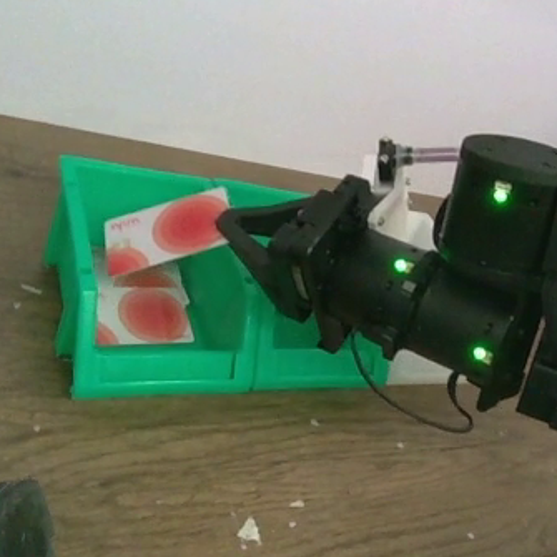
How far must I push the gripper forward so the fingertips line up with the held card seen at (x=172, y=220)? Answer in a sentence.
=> The remaining forward travel before the fingers are even with the held card seen at (x=172, y=220) is 341 mm.
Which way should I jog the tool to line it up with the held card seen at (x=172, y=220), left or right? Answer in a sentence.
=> To reach the held card seen at (x=172, y=220), the hand has to go left.
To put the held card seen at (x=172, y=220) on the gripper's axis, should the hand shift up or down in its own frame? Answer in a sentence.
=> In the gripper frame, pointing straight at the held card seen at (x=172, y=220) requires the gripper to move down.
